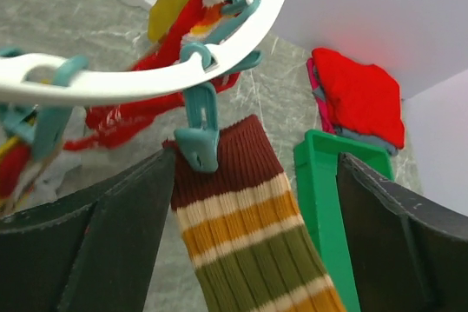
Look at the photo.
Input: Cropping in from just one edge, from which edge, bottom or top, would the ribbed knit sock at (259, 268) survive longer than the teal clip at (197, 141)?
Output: top
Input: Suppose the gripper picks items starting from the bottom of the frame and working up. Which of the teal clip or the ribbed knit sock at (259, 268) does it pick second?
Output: the teal clip
